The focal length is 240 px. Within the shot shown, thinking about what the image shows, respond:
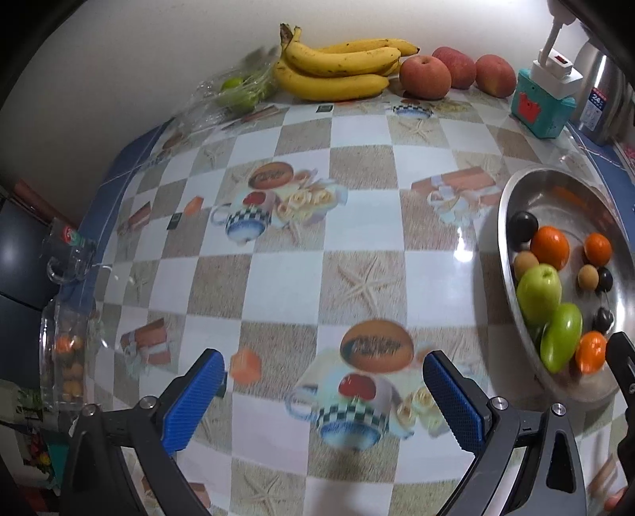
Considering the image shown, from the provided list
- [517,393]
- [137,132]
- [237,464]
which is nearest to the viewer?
[517,393]

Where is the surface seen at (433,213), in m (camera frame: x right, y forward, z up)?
(0.097, 0.190, 0.057)

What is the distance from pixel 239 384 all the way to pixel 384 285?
139 mm

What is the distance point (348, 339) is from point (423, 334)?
55mm

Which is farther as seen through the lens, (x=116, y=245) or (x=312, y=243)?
(x=116, y=245)

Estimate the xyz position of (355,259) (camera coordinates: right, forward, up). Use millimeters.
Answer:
(27, 192, 16)

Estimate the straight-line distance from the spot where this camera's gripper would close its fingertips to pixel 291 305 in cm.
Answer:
6.6

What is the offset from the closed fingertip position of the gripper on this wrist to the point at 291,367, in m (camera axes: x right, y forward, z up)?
(-0.022, 0.044, -0.031)

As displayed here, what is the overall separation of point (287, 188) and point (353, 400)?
0.20m

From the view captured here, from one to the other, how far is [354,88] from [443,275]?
263 millimetres

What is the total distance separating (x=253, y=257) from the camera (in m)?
0.21

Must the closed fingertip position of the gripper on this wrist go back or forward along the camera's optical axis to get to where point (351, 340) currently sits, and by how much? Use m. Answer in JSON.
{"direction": "forward", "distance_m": 0.042}

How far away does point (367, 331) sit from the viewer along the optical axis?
172 millimetres

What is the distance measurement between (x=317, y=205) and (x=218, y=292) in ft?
0.40

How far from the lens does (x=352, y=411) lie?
0.15m

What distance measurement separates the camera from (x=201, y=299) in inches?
8.34

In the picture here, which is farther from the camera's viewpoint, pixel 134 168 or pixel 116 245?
pixel 134 168

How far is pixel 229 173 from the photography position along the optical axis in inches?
10.29

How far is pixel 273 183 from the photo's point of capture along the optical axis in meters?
0.24

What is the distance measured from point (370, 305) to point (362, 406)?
7.4cm

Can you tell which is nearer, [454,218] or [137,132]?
[454,218]

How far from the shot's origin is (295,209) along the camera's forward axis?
0.722 feet

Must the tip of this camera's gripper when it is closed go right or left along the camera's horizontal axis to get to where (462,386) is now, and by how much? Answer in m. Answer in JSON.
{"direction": "right", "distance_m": 0.053}

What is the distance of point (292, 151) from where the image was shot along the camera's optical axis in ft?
0.81

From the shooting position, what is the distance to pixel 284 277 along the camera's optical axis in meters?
0.20

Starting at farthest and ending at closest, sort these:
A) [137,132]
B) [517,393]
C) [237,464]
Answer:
[137,132] > [237,464] > [517,393]

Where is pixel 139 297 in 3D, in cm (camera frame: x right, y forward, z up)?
(-21.9, 23.4, -2.1)
